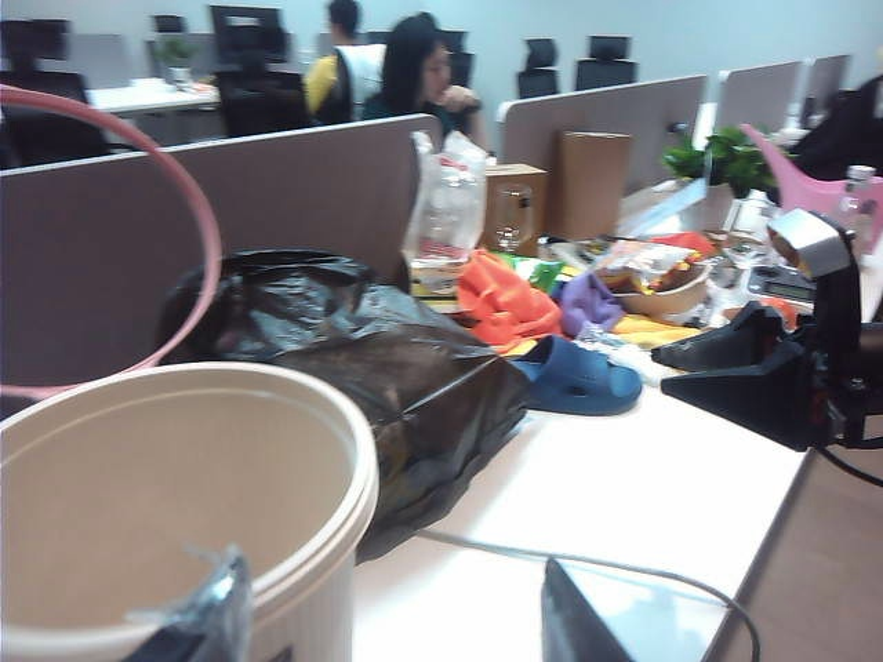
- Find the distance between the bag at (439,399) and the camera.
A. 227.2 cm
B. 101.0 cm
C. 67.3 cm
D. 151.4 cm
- C.
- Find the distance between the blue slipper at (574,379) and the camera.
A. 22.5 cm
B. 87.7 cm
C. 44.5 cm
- B.
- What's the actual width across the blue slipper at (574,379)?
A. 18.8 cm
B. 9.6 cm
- B.
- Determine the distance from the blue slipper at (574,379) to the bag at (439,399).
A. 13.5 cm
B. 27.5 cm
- B.
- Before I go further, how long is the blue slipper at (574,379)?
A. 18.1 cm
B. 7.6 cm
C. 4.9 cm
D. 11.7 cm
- A.
